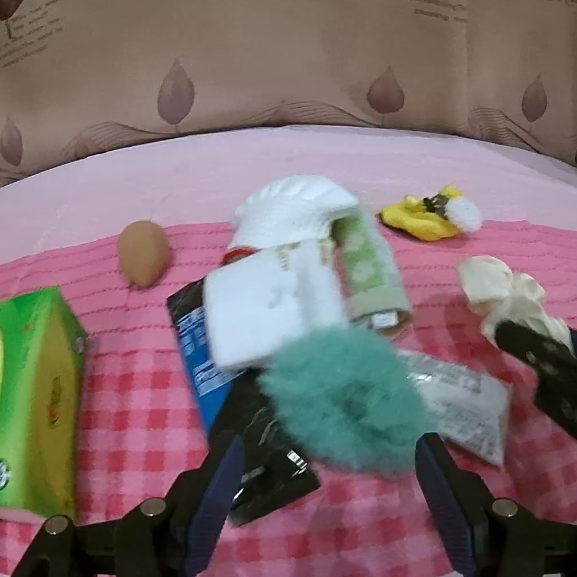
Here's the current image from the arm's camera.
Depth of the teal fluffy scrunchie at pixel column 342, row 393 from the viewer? 15.7 centimetres
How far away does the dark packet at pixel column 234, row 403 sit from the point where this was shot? 17.7 centimetres
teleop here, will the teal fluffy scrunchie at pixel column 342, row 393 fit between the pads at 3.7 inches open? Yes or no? yes
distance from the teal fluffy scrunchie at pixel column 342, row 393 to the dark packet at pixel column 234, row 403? 6.0 centimetres
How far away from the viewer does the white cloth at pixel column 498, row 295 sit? 19.4 centimetres
